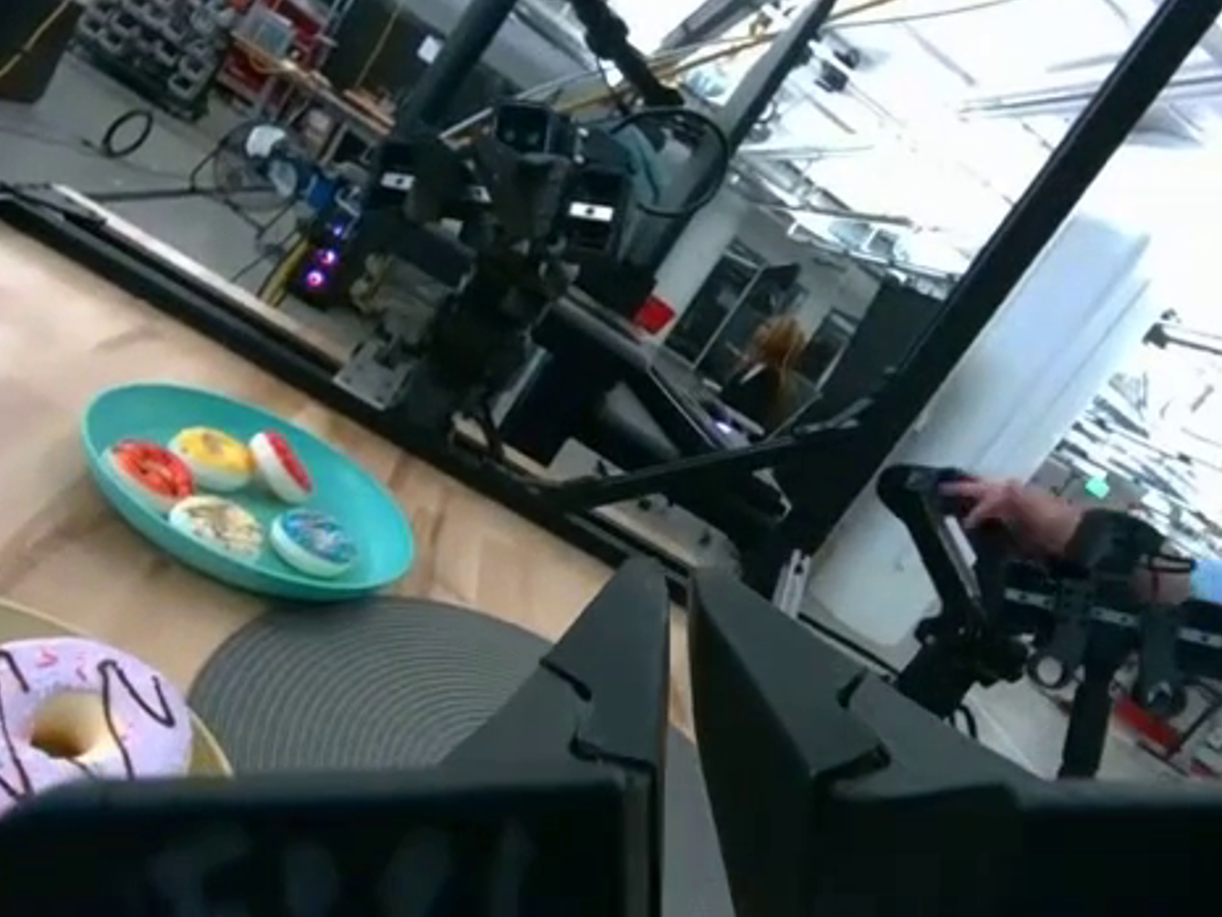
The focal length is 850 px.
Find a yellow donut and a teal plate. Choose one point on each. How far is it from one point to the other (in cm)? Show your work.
Yellow donut: pixel (219, 458), depth ≈ 47.0 cm
Teal plate: pixel (143, 413), depth ≈ 46.6 cm
Gap in the image plane ≈ 4.7 cm
Depth gap = 47.0 − 46.6 = 0.4 cm
Distance = √(gap in the image plane² + depth gap²) = √(4.7² + 0.4²) = 4.7 cm
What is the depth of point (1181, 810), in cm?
3.6
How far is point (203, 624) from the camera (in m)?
0.36
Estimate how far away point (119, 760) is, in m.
0.26
